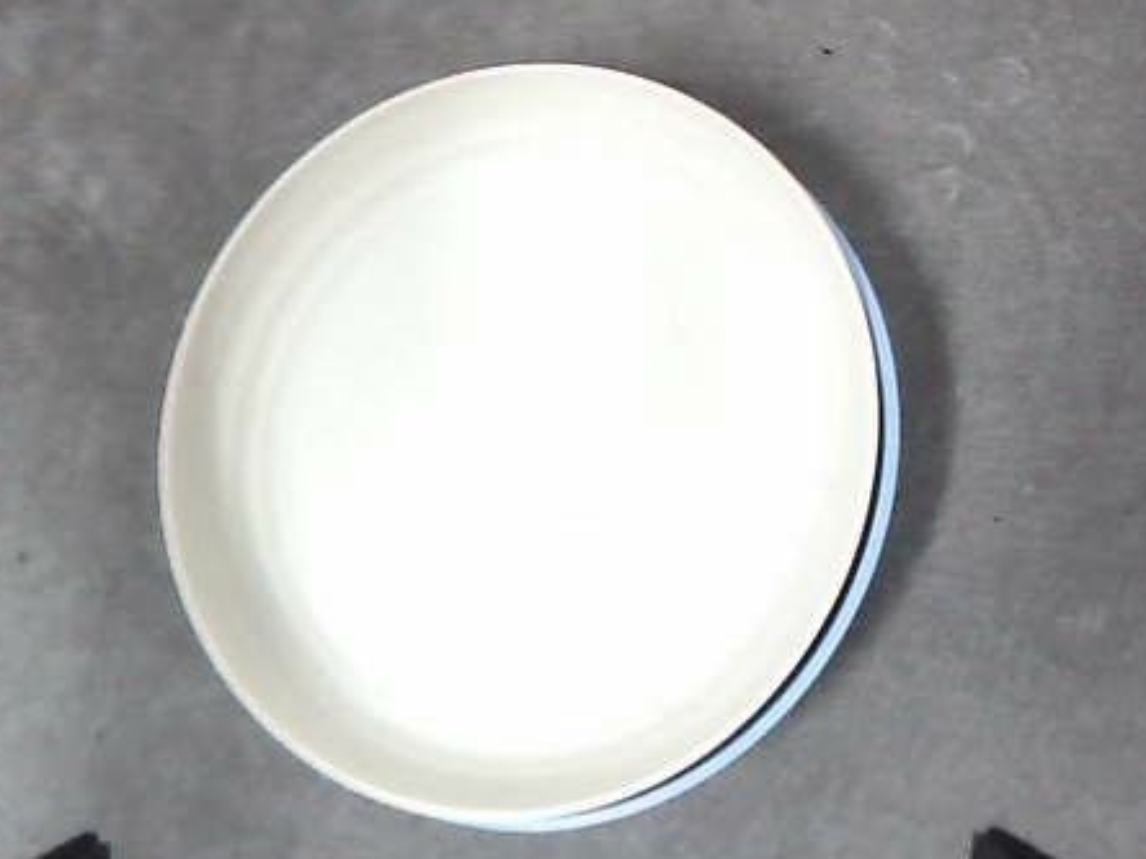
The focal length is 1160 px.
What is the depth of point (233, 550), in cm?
36.1
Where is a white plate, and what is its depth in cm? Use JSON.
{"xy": [522, 450], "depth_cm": 34.2}
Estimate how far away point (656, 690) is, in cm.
31.5
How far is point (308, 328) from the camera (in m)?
0.367
